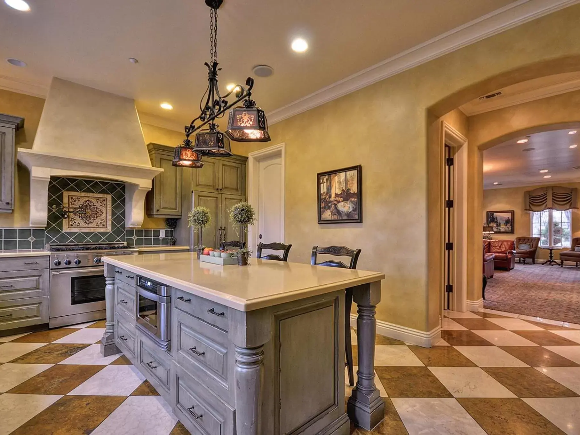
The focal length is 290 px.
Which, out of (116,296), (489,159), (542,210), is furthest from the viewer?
(542,210)

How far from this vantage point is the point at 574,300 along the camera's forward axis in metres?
4.57

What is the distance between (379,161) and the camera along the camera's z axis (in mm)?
3196

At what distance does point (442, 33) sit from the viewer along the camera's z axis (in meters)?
2.59

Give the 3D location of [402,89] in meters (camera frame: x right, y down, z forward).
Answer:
(1.18, -1.34, 3.01)

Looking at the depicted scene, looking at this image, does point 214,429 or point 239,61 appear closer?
point 214,429

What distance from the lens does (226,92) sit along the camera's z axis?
12.4 ft

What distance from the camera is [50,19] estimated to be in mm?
2539

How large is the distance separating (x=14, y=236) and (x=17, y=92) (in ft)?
5.90

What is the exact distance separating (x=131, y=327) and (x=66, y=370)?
70cm

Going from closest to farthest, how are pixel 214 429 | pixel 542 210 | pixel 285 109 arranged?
pixel 214 429 < pixel 285 109 < pixel 542 210

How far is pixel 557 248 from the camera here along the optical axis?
9928 millimetres

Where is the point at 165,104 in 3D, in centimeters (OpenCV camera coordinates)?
(-178, -163, 426)

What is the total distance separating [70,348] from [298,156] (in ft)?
11.0

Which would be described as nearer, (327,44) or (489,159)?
(327,44)

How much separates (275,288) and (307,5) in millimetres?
2238

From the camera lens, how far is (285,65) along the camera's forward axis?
3200 millimetres

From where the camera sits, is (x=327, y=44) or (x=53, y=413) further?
(x=327, y=44)

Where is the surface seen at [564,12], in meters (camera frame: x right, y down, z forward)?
(2.02, -1.51, 2.08)

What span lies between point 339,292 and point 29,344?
330cm

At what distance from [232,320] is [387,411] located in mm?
1313

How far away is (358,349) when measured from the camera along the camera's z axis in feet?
5.64

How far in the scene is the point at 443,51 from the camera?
268 cm
